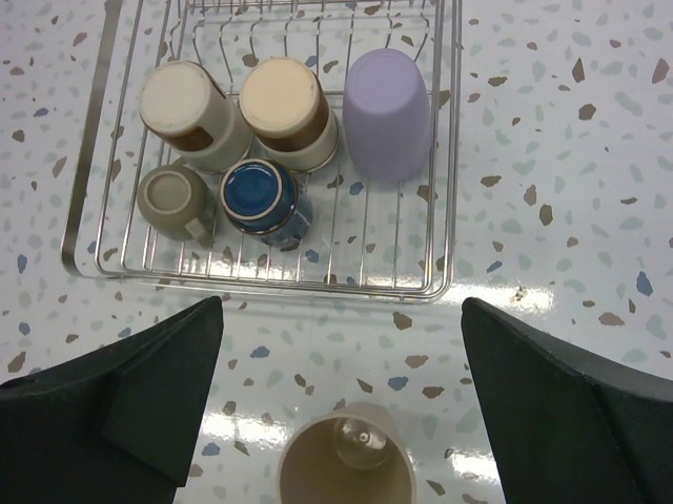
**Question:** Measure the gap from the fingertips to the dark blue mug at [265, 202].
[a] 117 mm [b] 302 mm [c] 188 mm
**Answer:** c

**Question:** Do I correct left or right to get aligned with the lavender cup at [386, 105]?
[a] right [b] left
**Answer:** a

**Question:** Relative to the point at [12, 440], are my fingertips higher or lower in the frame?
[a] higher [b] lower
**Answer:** a

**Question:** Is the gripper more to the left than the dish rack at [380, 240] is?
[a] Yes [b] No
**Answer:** a

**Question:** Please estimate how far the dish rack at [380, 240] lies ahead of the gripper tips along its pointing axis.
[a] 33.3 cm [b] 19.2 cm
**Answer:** b

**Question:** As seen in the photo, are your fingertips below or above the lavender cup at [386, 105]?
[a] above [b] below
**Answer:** b

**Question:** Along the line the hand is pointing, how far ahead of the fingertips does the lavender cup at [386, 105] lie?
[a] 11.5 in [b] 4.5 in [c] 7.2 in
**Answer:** c

